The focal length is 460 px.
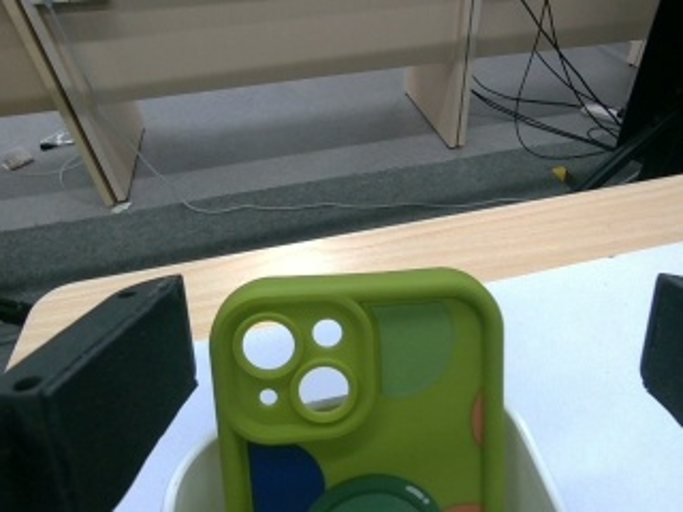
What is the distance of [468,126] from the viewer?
179.6 centimetres

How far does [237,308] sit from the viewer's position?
114mm

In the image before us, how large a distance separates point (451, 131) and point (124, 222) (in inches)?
45.10

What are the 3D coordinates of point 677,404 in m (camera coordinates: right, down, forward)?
(0.061, 0.027, 0.079)

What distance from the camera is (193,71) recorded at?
139.0 centimetres

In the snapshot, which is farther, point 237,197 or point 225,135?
point 225,135

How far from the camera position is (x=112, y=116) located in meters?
1.568

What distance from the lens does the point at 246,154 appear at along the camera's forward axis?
176.9 cm

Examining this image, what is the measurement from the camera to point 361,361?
0.118 metres

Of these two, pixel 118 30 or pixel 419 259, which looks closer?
pixel 419 259

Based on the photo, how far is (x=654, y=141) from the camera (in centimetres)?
123.4

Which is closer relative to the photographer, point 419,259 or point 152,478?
point 152,478

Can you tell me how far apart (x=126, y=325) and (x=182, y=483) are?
7.6 cm

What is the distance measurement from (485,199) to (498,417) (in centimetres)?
141.6

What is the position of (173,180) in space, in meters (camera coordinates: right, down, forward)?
(-0.583, -0.266, 1.677)

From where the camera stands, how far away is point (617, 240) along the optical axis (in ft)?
1.138

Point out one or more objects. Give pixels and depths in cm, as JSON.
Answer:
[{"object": "white bin", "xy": [530, 481], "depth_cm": 11.7}]

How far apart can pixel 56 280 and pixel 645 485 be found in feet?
4.836
